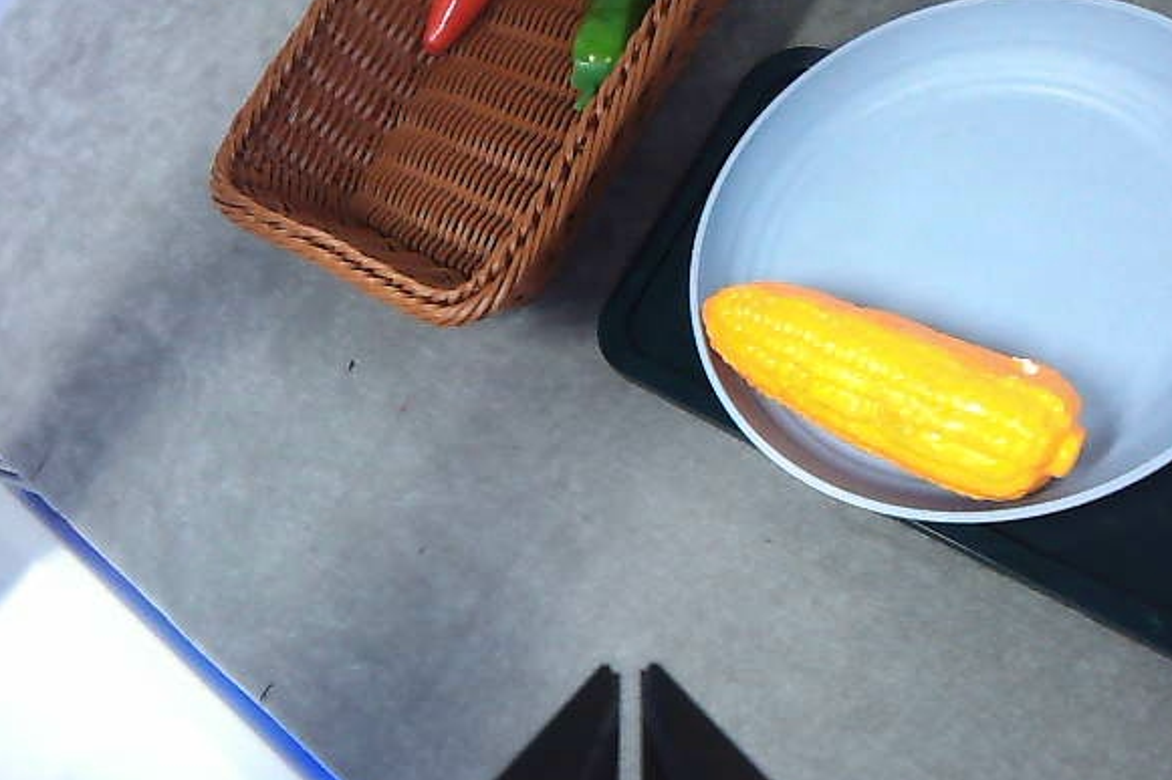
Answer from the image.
[INFO] max dimension of the corn: 13.2 centimeters.
[INFO] the corn width: 4.6 centimeters.
[INFO] the basket located at (x=438, y=174) distance from the plate located at (x=1013, y=174): 26.1 centimeters.
[INFO] the corn z-depth: 29.3 centimeters.
